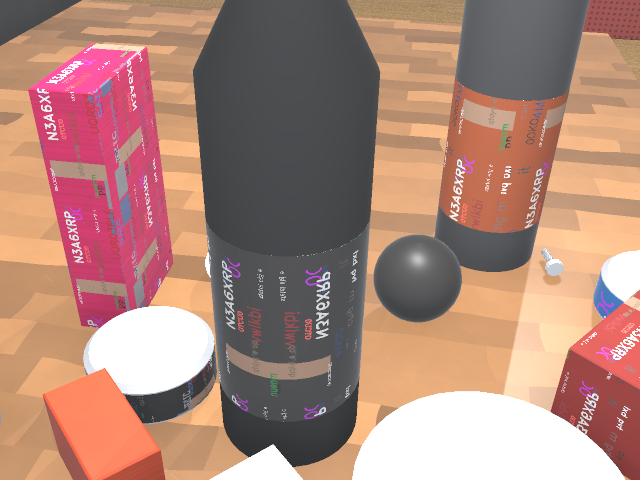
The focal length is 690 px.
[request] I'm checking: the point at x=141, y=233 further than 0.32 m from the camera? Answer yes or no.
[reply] Yes
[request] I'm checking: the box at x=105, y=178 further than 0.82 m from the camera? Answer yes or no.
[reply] No
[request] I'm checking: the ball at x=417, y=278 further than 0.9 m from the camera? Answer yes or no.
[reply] No
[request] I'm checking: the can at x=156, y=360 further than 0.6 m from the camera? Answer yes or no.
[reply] No
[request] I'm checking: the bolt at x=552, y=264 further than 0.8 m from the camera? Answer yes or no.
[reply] No
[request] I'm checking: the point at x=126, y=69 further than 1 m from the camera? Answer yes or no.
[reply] No
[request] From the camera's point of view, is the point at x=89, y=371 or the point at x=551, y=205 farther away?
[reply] The point at x=551, y=205 is the more distant one.
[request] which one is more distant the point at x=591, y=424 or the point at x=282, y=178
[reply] The point at x=591, y=424, it's more distant.
